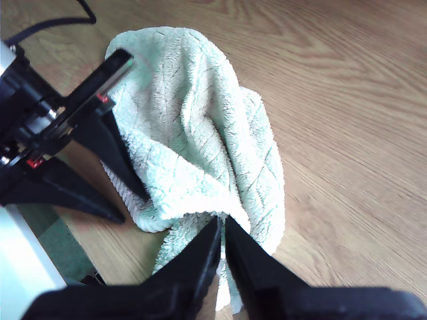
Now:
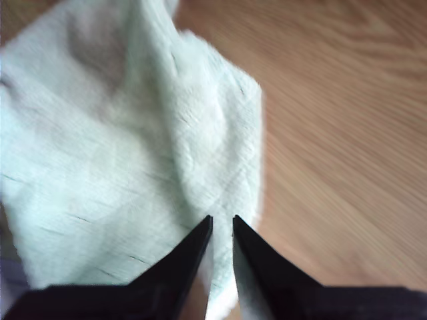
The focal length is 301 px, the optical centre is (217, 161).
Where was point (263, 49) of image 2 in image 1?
[239, 67]
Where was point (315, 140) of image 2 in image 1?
[278, 125]
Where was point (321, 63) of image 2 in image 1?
[280, 74]
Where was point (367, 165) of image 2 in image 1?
[313, 139]
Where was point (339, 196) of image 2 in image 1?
[295, 160]
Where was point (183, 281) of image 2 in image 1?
on the gripper
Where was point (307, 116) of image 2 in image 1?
[272, 110]
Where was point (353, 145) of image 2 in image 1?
[304, 126]
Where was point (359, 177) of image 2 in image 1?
[309, 147]
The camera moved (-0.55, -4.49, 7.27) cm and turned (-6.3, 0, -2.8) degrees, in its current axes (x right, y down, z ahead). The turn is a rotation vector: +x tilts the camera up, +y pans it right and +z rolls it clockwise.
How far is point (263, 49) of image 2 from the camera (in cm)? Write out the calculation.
In image 1: (239, 67)
Lens distortion: small
Without the rotation = (239, 67) rotated by (6.3, 0, 2.8) degrees = (246, 31)
Parallax in y = 31 - 49 = -18 px
Pixels from centre = 31 - 161 = -130 px
Depth = (focal length · move down - pixels from centre · move ahead) / parallax = (301 · (-4.49) - (-130) · 7.27) / (-18) = (-1351.49 - (-945.1)) / (-18) = -406.39 / (-18) = 22.6 cm
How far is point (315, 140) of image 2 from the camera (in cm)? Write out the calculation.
In image 1: (278, 125)
Lens distortion: small
Without the rotation = (278, 125) rotated by (6.3, 0, 2.8) degrees = (282, 94)
Parallax in y = 94 - 140 = -46 px
Pixels from centre = 94 - 161 = -67 px
Depth = (focal length · move down - pixels from centre · move ahead) / parallax = (301 · (-4.49) - (-67) · 7.27) / (-46) = (-1351.49 - (-487.09)) / (-46) = -864.4 / (-46) = 18.8 cm
